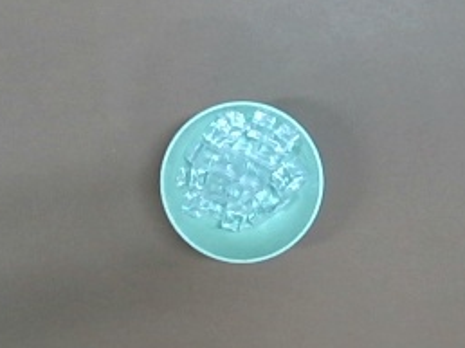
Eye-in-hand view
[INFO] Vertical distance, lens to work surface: 61.9 centimeters
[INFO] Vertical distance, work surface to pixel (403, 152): 0.0 centimeters
